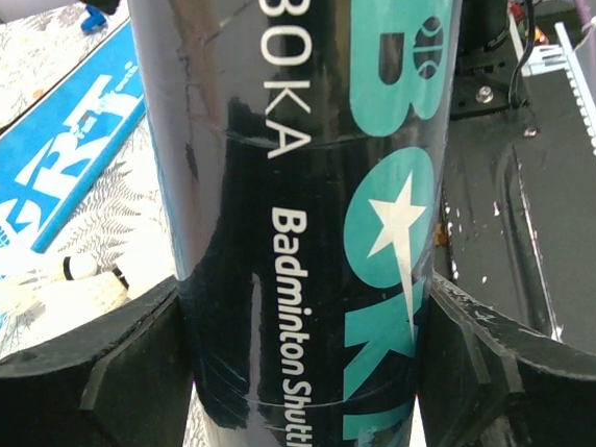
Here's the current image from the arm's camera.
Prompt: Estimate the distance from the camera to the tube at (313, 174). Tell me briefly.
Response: Close to 0.073 meters.

